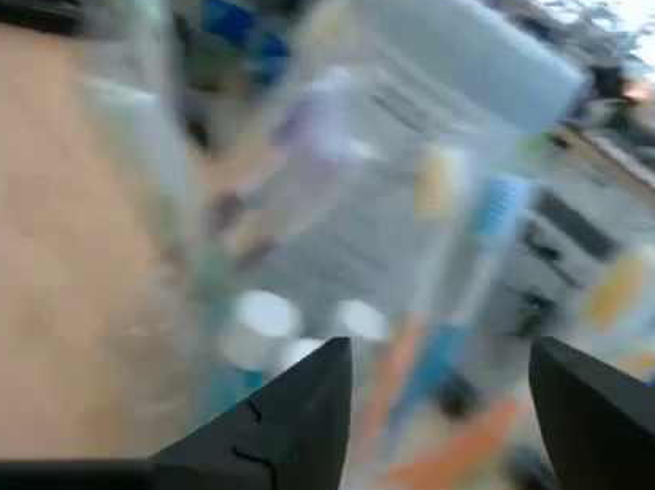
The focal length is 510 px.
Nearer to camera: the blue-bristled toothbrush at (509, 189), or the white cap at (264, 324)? The white cap, by the look of it.
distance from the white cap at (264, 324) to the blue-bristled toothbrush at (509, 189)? ~4.2 in
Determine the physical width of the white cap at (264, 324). Somewhere near 0.8 in.
